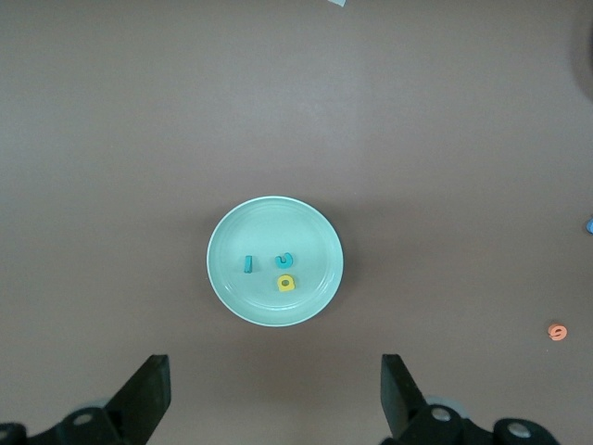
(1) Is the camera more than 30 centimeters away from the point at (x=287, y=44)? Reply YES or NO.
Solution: YES
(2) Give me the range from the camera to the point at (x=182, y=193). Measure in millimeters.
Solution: 523 millimeters
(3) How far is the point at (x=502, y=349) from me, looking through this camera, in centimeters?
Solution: 57.5 centimeters
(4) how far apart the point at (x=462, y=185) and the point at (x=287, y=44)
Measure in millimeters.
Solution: 319 millimeters
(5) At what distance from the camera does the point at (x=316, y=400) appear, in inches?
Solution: 23.3 inches
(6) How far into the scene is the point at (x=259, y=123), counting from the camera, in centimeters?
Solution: 50.4 centimeters
